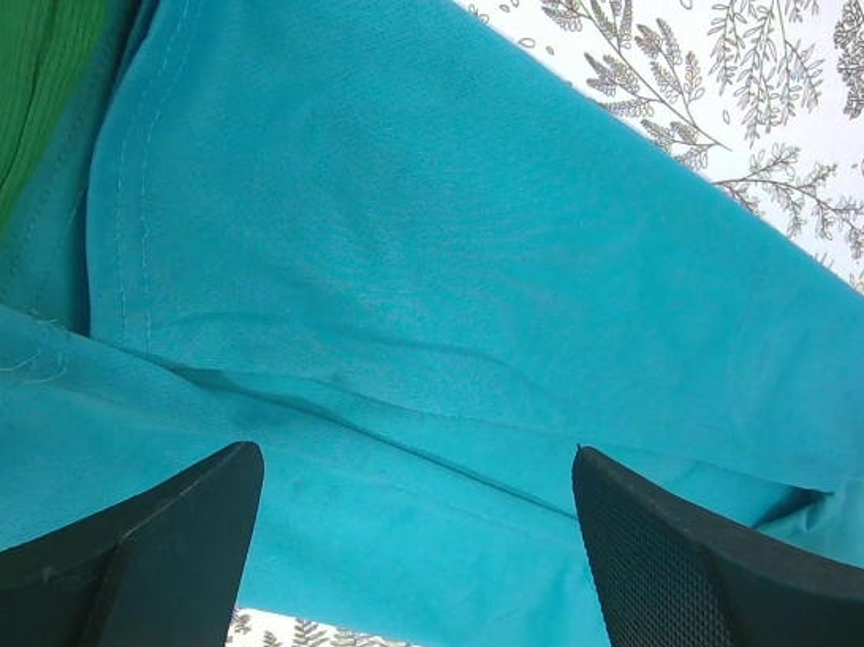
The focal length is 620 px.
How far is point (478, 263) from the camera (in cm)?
22.1
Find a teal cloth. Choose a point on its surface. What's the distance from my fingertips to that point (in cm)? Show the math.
Where the fingertips would meet: pixel (412, 460), depth ≈ 14.9 cm
Teal cloth: pixel (383, 260), depth ≈ 20.8 cm
Ahead = object depth − fingertip depth = 20.8 − 14.9 = 5.9 cm
Right of the fingertips ≈ -1.0 cm
Down from the fingertips ≈ -6.0 cm
Total distance = √(ahead² + right² + down²) = √(5.9² + (-1.0)² + (-6.0)²) = 8.5 cm
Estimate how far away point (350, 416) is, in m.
0.23
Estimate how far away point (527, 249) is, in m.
0.23
